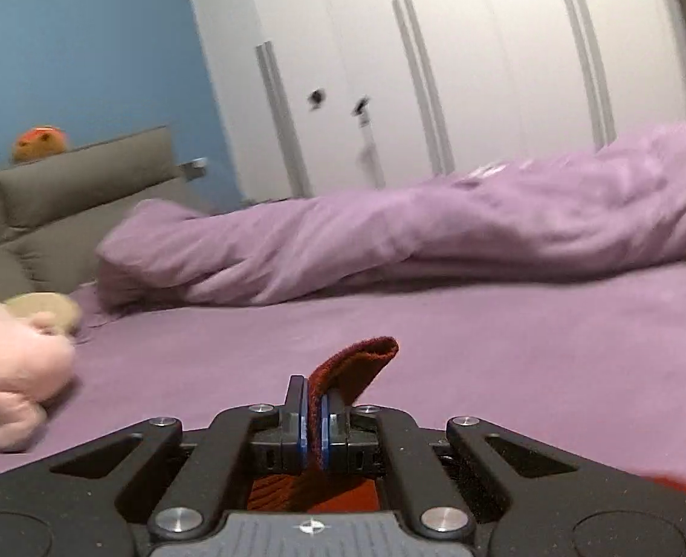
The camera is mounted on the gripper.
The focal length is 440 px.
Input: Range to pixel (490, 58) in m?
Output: 1.79 metres.
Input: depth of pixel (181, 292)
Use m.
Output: 1.09 metres.
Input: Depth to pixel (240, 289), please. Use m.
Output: 1.00 metres.
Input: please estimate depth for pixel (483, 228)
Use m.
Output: 0.75 metres.
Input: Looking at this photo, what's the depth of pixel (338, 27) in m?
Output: 2.02 metres.
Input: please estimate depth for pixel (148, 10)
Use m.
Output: 2.03 metres.
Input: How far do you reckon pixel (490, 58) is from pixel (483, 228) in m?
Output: 1.45 metres.
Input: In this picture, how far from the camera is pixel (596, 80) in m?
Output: 1.61 metres.
